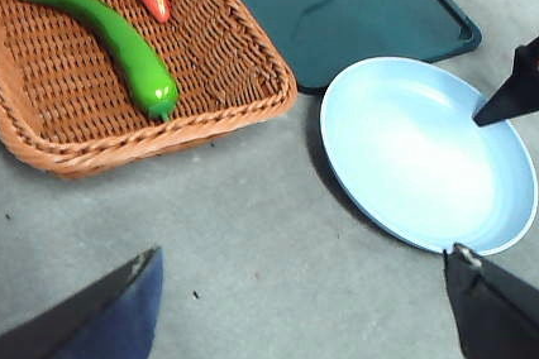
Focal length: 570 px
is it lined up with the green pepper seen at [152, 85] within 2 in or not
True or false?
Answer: False
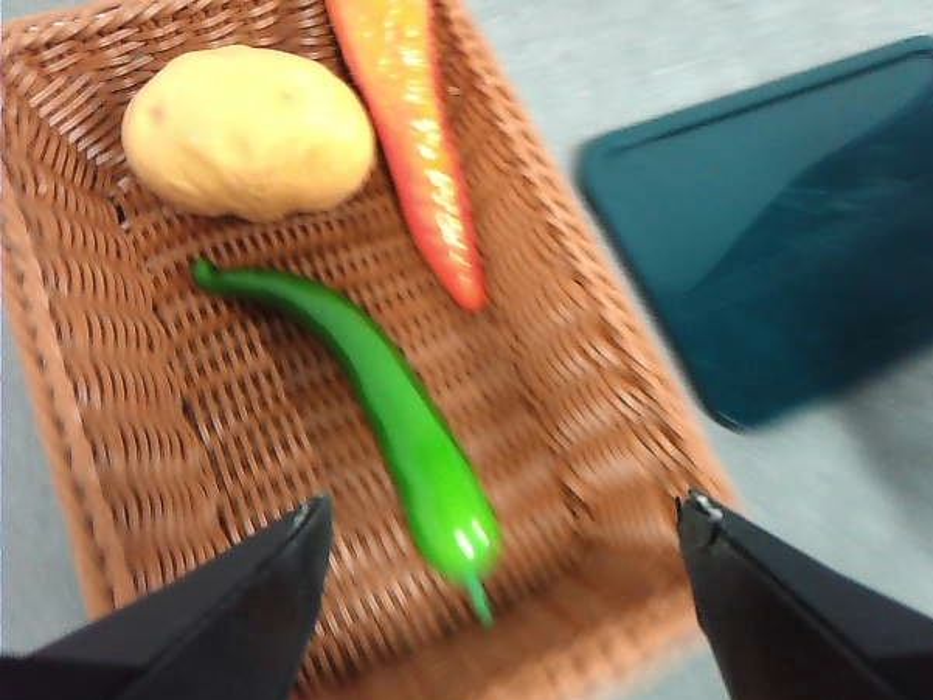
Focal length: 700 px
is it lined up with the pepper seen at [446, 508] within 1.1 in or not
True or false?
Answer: False
